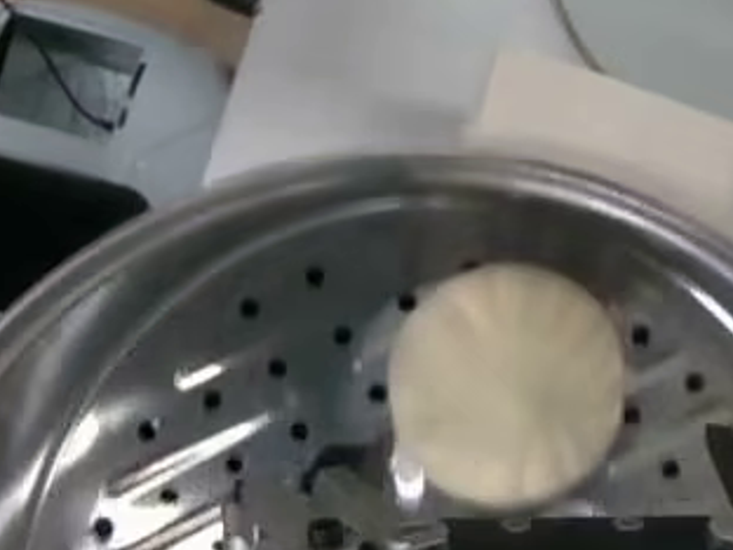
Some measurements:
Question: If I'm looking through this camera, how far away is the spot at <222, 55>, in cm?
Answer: The spot at <222, 55> sits about 123.3cm away.

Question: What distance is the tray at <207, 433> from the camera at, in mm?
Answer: Depth: 278mm.

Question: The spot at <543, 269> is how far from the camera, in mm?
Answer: That's 240mm.

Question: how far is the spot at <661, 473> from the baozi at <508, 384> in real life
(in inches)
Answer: Somewhere around 2.7in.

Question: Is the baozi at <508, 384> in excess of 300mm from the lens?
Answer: no

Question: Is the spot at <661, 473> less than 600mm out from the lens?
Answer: yes

